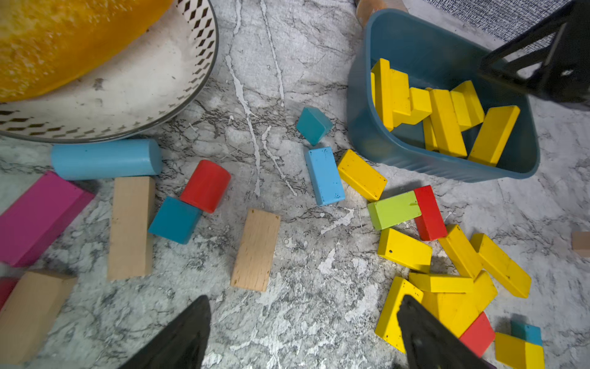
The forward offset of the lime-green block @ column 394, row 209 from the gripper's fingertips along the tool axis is 5.3 inches.
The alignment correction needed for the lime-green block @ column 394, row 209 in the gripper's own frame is 4.1 inches to the right and 1.4 inches down.
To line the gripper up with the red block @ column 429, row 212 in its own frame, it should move 6.0 inches to the right and 1.8 inches down.
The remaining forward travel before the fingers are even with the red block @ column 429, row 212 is 5.6 inches.
